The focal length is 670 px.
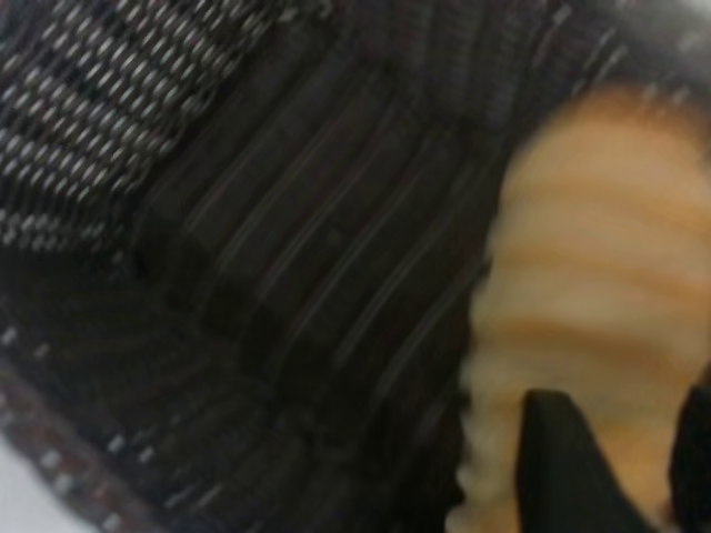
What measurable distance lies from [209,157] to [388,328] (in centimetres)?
10.9

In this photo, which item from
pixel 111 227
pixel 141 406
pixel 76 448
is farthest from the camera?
pixel 111 227

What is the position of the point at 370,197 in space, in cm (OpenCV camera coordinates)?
(0.9, -3.1, 28.3)

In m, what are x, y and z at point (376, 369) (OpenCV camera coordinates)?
(0.011, 0.039, 0.270)

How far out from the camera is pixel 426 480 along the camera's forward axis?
0.26 m

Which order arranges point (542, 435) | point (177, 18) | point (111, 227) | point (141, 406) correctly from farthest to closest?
1. point (111, 227)
2. point (177, 18)
3. point (141, 406)
4. point (542, 435)

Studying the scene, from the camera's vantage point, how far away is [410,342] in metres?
0.27

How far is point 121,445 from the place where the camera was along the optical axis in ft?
0.61

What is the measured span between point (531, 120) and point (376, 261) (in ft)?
0.27

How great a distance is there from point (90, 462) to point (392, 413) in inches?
4.80

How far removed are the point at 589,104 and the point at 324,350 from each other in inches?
5.28

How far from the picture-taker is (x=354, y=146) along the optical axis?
288 millimetres

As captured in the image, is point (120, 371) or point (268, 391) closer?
point (120, 371)

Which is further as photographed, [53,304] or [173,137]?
[173,137]

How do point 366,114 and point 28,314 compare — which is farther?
point 366,114

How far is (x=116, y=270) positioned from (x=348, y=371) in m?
0.11

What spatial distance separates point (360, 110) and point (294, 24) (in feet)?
0.17

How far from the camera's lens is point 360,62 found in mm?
295

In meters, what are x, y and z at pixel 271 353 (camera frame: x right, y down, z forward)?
(-0.032, 0.034, 0.278)

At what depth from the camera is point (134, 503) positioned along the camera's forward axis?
6.89 inches

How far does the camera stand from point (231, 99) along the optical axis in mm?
301

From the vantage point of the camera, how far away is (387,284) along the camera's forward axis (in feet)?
0.90

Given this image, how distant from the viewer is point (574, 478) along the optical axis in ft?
0.31
